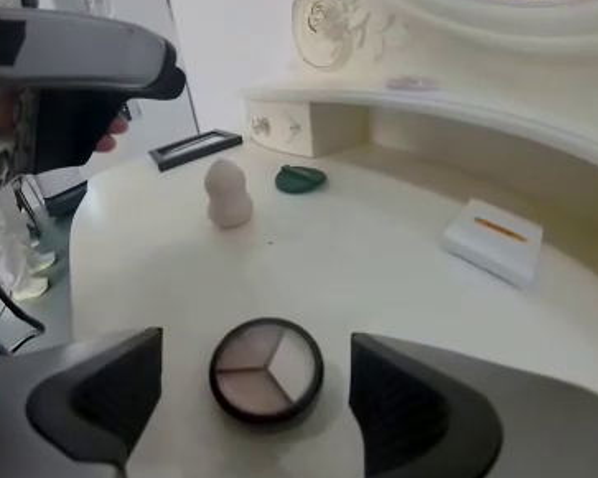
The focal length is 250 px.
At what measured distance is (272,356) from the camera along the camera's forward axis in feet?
0.352

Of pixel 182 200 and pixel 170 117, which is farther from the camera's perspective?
pixel 170 117

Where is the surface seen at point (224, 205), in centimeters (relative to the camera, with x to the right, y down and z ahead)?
(-6.1, -2.7, 19.5)

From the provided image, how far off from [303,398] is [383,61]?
14.42 inches

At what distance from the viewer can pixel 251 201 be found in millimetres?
215

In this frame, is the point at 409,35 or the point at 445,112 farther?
the point at 409,35

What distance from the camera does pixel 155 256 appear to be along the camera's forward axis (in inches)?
7.37

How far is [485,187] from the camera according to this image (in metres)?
0.235

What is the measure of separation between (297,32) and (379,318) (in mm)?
432

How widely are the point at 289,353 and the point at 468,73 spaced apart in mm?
313

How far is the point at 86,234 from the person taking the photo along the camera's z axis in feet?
0.723

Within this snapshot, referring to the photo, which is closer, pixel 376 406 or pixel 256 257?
pixel 376 406

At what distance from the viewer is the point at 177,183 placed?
298 mm

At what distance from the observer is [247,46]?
1.572 ft

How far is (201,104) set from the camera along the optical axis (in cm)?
93.8

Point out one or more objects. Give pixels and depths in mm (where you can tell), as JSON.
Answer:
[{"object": "white box", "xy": [496, 238]}, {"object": "round eyeshadow compact", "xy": [264, 371], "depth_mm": 102}, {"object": "pink makeup sponge", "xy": [226, 193], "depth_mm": 191}]

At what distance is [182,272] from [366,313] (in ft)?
0.426

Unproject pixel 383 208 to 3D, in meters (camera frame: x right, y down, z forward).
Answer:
(0.075, -0.026, 0.219)
